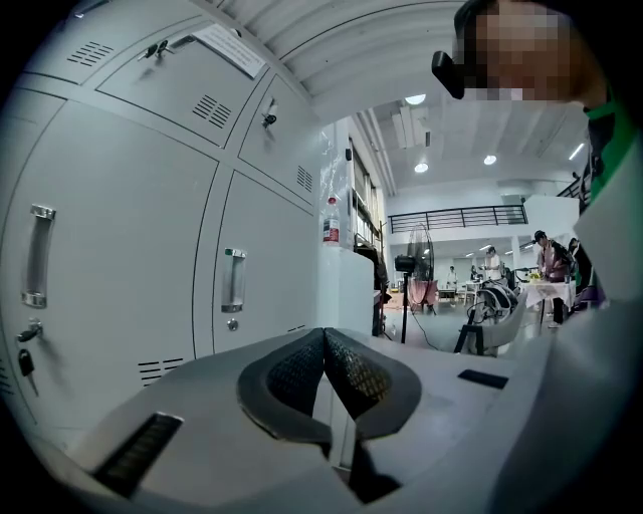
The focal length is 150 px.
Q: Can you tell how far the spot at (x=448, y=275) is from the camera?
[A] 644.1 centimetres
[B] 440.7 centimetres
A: [B]
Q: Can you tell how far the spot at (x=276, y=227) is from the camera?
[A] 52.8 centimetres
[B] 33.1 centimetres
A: [B]
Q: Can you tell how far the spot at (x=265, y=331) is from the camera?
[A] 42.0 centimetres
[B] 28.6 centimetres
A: [B]
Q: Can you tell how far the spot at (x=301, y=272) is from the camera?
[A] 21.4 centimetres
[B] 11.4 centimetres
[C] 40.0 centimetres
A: [C]
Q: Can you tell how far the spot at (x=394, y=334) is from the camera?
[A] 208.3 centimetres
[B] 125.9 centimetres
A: [A]
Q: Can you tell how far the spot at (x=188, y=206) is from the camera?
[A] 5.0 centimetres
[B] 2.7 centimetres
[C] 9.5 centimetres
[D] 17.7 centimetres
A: [D]
